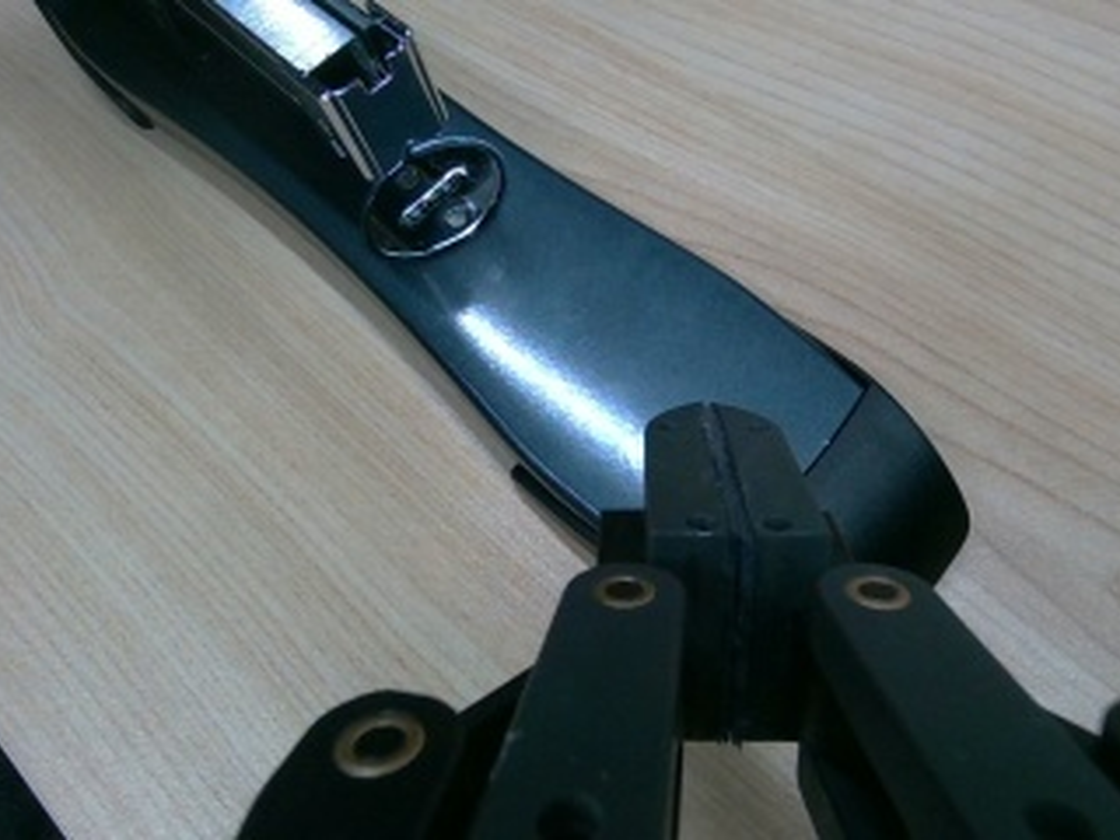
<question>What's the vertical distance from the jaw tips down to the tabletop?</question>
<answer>0.8 inches</answer>
